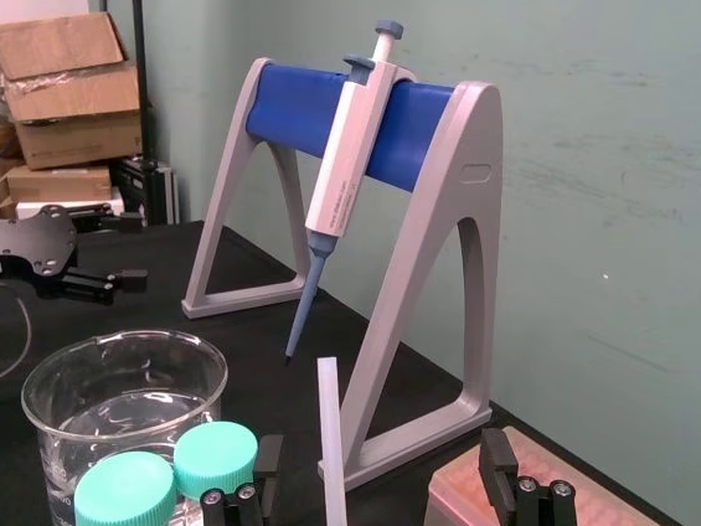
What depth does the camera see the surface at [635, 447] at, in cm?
61.9

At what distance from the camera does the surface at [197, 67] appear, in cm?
144.7

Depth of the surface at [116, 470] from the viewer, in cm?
18.2

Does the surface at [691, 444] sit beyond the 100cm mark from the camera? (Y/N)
N.

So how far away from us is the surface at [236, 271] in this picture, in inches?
26.6

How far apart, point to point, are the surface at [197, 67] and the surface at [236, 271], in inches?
39.8

